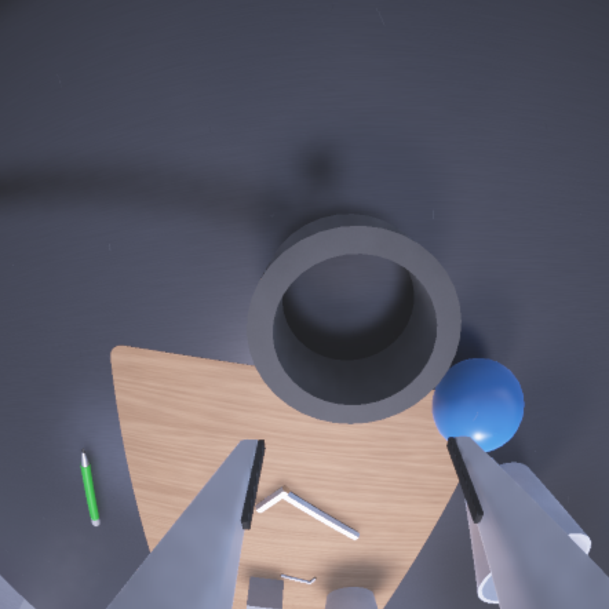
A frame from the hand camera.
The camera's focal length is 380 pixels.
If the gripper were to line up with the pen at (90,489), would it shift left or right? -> I'm going with left.
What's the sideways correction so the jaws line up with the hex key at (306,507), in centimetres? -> 2.7 centimeters to the left or so.
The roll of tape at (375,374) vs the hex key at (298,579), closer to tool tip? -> The roll of tape, it's closer.
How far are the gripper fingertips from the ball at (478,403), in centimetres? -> Close to 9.1 centimeters.
